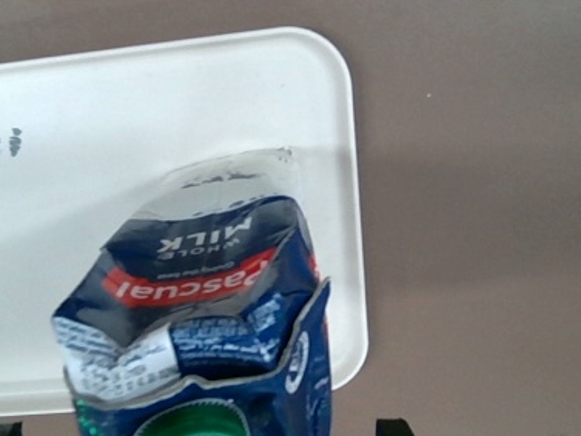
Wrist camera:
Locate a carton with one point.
[207, 305]
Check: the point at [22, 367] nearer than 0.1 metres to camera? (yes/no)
no
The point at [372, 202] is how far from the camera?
0.351 metres
